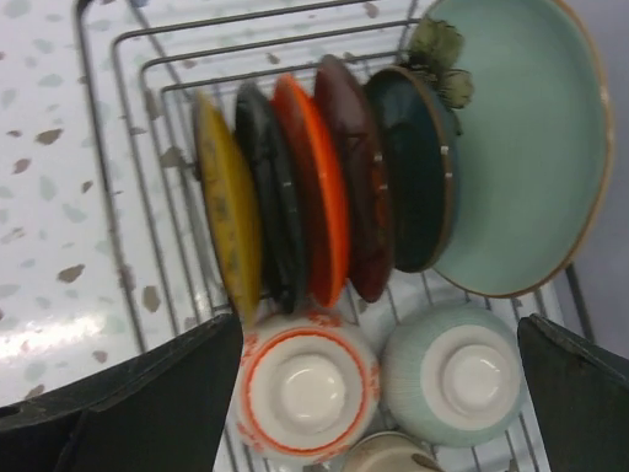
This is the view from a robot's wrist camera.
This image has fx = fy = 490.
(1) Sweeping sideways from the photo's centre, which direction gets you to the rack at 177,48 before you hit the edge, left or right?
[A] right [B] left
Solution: B
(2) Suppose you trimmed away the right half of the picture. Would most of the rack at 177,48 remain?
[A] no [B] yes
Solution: B
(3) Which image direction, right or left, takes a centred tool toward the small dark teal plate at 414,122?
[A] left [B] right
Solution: B
